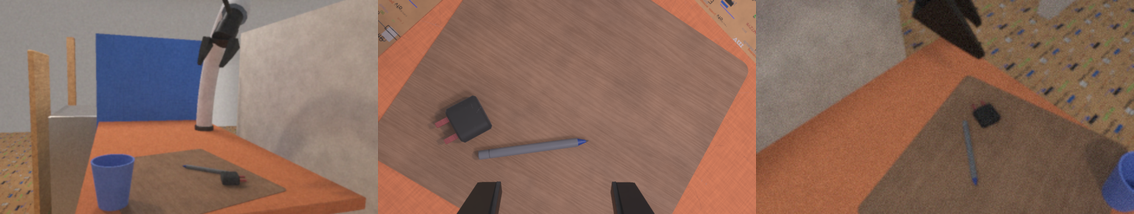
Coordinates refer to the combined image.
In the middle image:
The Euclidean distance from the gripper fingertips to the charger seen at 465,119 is 27 cm.
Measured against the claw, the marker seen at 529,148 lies left.
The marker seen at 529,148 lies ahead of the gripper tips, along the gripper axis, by 20 cm.
